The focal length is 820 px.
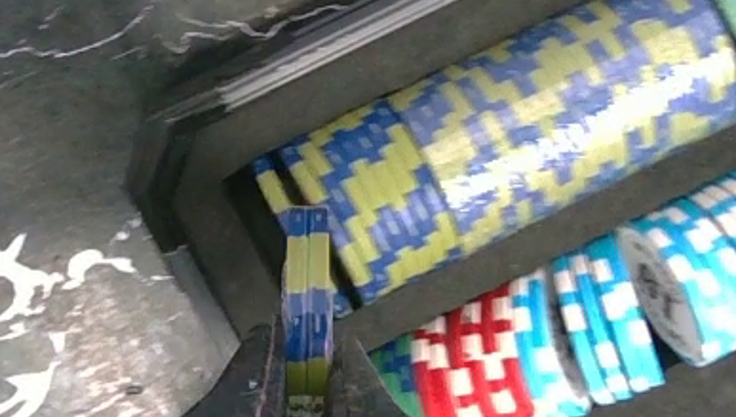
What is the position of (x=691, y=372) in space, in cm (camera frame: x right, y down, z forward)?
(8.0, 4.1, 20.7)

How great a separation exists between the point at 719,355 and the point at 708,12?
0.253 feet

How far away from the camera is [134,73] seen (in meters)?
0.211

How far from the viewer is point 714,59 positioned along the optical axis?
6.75 inches

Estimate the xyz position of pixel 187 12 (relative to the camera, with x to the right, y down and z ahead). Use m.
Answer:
(-0.046, -0.050, 0.210)

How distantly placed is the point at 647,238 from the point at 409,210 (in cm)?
6.2

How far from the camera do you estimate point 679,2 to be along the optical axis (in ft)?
0.565

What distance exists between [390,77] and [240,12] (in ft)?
0.193

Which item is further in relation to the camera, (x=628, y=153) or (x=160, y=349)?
(x=160, y=349)

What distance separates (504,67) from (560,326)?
6.3 cm

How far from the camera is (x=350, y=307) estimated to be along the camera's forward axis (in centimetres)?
17.8

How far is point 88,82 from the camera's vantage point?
0.209m

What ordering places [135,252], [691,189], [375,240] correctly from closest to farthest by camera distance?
[375,240] → [691,189] → [135,252]

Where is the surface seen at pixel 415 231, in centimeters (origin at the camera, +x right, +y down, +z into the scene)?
(0.9, 0.5, 16.6)

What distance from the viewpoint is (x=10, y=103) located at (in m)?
0.206

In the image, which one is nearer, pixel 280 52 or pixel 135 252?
pixel 280 52

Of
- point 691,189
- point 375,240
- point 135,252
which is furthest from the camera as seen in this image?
point 135,252

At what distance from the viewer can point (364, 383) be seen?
11.5cm

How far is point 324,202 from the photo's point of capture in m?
0.163

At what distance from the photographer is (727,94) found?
6.89 inches

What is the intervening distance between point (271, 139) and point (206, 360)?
8.8 centimetres

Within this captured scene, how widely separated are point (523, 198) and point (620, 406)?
0.223 feet
